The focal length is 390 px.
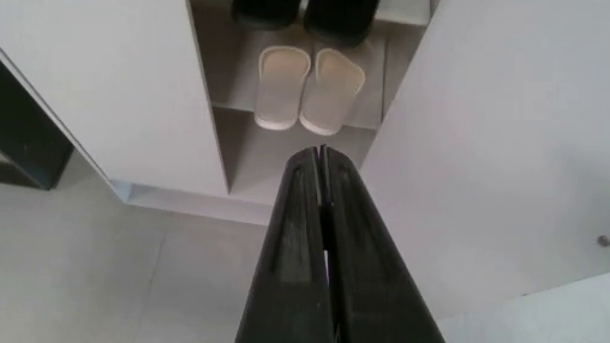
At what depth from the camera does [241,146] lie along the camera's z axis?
0.931 m

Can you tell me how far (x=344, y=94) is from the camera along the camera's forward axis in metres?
0.695

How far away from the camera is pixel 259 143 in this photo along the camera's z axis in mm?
936

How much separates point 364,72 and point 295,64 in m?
0.124

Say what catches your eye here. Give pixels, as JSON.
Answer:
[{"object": "white slippers", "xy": [311, 86]}]

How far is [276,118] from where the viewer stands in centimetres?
67.8

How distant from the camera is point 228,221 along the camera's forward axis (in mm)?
976

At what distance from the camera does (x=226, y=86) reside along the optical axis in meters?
0.718

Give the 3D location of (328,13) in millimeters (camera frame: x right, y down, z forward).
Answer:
(27, -184, 465)

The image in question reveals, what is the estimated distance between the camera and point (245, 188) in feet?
2.899

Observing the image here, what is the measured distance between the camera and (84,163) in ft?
3.246

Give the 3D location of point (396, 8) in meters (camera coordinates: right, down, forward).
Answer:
(0.109, -0.194, 0.478)
